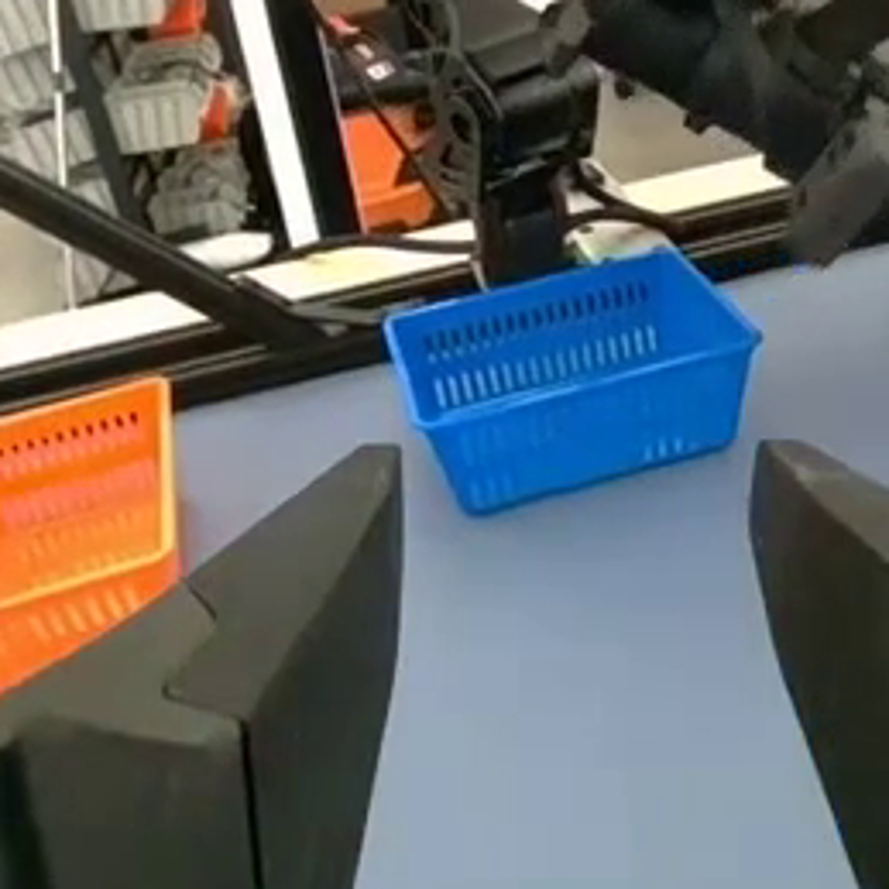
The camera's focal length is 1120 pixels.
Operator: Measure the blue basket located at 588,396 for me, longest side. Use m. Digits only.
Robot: 0.165
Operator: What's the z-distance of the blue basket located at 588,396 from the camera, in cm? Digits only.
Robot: 45.4
